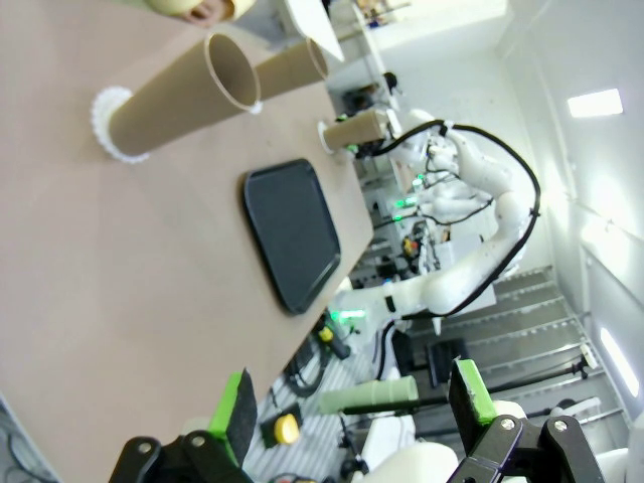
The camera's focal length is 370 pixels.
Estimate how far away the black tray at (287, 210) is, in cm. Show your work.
Actual size ≈ 26.3 cm
Edge pixels: (272, 167), (316, 295)
Size in pixels = √((316 − 272)² + (295 − 167)²) = 135 px
Distance from the camera = focal length × actual size / size in pixels = 370 × 26.3 / 135 = 72.1 cm
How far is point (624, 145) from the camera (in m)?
2.457
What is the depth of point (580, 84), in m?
2.860
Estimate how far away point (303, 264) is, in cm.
71.1
